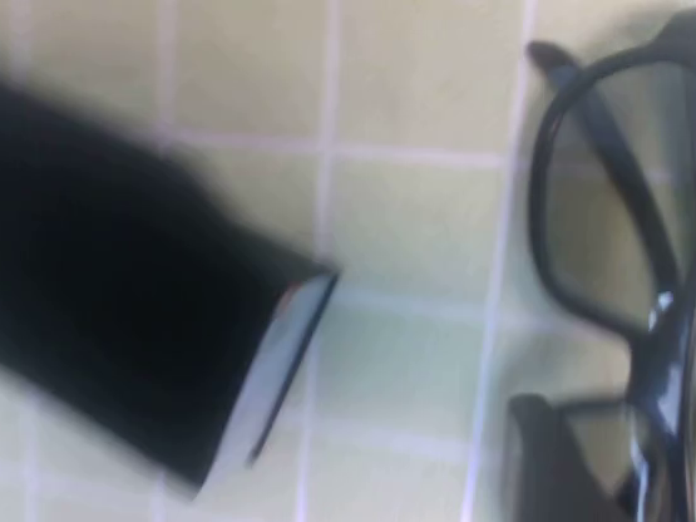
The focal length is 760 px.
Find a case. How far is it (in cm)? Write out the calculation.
Position in the image: (100, 290)
Edges: (24, 378), (167, 160)
Apparent size = √((167 − 24)² + (378 − 160)²) = 261 px
True size ≈ 7.4 cm
Depth = focal length × true size ÷ apparent size = 760 × 7.4 ÷ 261 = 21.5 cm
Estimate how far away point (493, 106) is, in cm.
19.5
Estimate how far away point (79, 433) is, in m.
0.247
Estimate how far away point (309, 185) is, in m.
0.215
